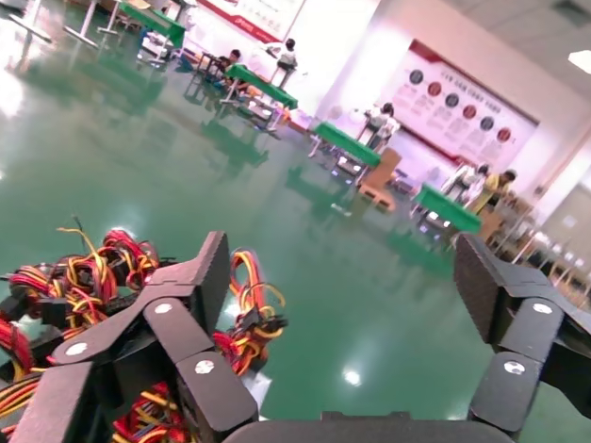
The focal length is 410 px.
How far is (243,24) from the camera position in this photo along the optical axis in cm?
494.3

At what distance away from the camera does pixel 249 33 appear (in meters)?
4.964

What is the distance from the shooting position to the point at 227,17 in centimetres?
494.5

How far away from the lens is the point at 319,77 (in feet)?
16.323
